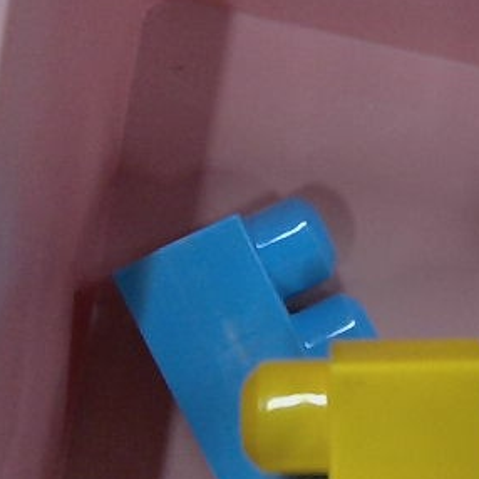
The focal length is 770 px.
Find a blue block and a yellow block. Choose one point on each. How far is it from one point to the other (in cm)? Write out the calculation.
Blue block: pixel (208, 297), depth ≈ 21.4 cm
Yellow block: pixel (391, 416), depth ≈ 15.5 cm
Difference across the image ≈ 5.1 cm
Depth difference = 21.4 - 15.5 = 5.9 cm
Straight-line distance = √(difference across the image² + depth difference²) = √(5.1² + 5.9²) = 7.8 cm
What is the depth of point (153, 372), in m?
0.244
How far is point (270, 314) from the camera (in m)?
0.216
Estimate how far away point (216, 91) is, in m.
0.241
